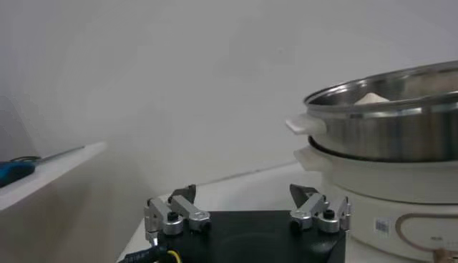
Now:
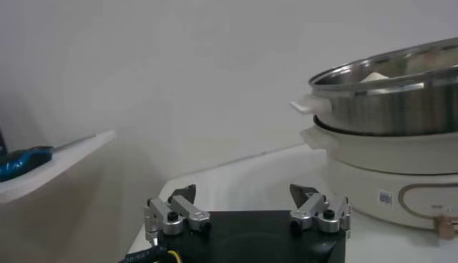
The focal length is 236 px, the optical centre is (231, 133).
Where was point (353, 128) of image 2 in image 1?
[348, 151]
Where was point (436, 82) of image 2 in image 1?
[435, 108]
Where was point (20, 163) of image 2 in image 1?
[0, 175]
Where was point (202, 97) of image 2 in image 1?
[197, 111]
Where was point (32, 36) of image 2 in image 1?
[28, 44]
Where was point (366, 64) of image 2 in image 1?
[363, 84]
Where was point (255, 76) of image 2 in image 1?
[251, 92]
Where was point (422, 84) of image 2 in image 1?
[420, 109]
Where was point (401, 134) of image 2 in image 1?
[398, 160]
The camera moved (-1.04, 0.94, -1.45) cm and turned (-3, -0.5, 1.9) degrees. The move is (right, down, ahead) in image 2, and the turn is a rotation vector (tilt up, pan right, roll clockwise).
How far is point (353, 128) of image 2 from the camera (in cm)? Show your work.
Match in image 1: (348, 151)
Lens distortion: small
With the camera's turn undone = (348, 151) rotated by (3, 0.5, -1.9) degrees = (351, 135)
Shift in y = 135 − 128 = 7 px, too small to triangulate
Depth ≈ 32.6 cm
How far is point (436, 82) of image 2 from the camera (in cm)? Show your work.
Match in image 1: (435, 108)
Lens distortion: small
With the camera's turn undone = (435, 108) rotated by (3, 0.5, -1.9) degrees = (439, 88)
Shift in y = 88 − 82 = 6 px, too small to triangulate
Depth ≈ 24.8 cm
